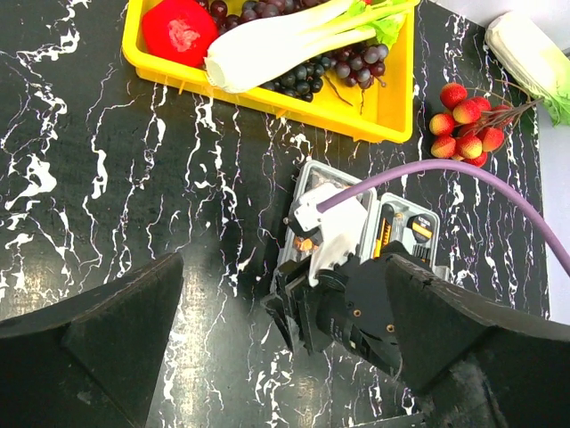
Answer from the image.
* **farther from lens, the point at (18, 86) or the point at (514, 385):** the point at (18, 86)
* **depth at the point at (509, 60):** 66.7 cm
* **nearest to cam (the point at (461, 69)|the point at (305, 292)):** the point at (305, 292)
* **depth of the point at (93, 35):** 37.7 cm
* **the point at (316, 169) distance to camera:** 45.8 cm
